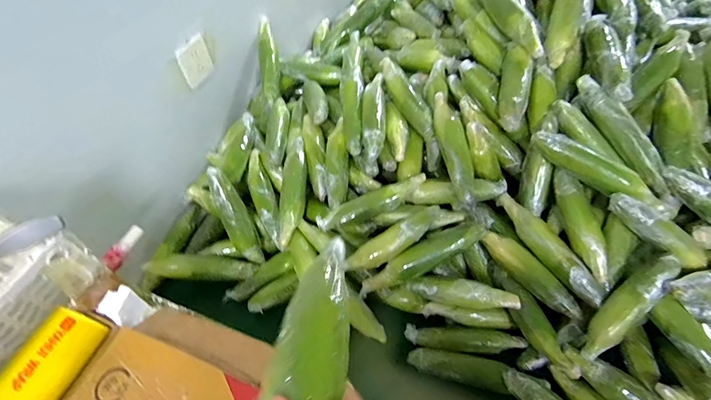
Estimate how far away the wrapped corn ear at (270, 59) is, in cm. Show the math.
Edges: (265, 16), (272, 101)
Actual size ≈ 24.0 cm
Size in the image = √((272 - 265)² + (101 - 16)²) = 85 px
Focal length ≈ 370 px
Distance from the camera = focal length · actual size / size in the image = 370 · 24.0 / 85 = 104.5 cm
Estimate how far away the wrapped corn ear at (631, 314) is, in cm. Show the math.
Edges: (672, 255), (584, 358)
Actual size ≈ 24.0 cm
Size in the image = √((672 - 584)² + (358 - 255)²) = 135 px
Distance from the camera = focal length · actual size / size in the image = 370 · 24.0 / 135 = 65.8 cm
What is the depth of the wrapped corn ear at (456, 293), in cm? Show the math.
Edges: (406, 284), (520, 302)
Actual size ≈ 22.4 cm
Size in the image = √((520 - 406)² + (302 - 284)²) = 115 px
Distance from the camera = focal length · actual size / size in the image = 370 · 22.4 / 115 = 72.1 cm
